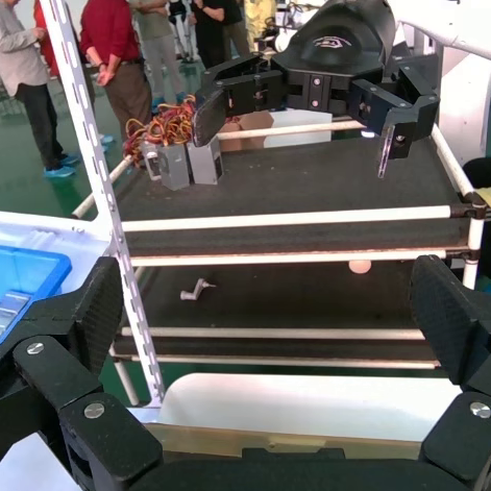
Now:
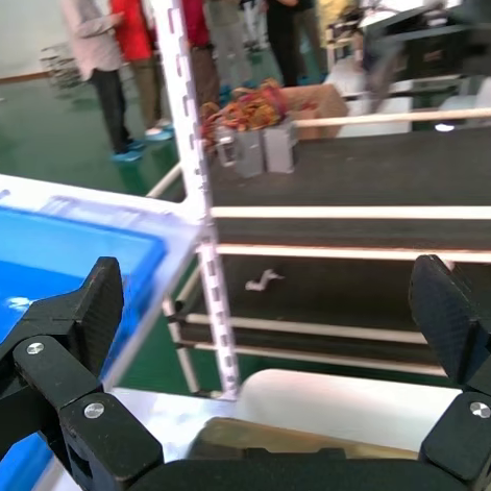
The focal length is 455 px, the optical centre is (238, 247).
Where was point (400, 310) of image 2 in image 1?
[324, 309]
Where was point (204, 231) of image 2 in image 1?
[115, 247]
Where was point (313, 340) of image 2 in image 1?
[245, 343]
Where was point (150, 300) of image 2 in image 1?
hidden
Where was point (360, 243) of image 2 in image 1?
[279, 248]
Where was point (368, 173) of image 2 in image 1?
[288, 182]
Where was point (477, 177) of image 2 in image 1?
[384, 182]
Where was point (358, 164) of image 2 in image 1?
[279, 173]
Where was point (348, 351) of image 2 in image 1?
[279, 352]
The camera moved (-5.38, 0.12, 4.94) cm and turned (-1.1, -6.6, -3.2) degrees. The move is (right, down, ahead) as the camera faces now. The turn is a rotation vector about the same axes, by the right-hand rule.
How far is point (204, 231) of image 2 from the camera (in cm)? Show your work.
Match in image 1: (115, 247)
Lens distortion: small
Without the rotation = (115, 247) rotated by (1.1, 6.6, 3.2) degrees = (170, 233)
Parallax in x = 170 - 204 = -34 px
Pixels from centre = 170 - 238 = -68 px
Depth = (focal length * move right - pixels from centre * move ahead) / parallax = (455 * (-5.38) - (-68) * 4.94) / (-34) = (-2447.9 - (-335.92)) / (-34) = -2111.98 / (-34) = 62.1 cm
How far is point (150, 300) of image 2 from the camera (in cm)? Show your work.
Match in image 1: hidden, so can't triangulate
Estimated depth: about 44.3 cm
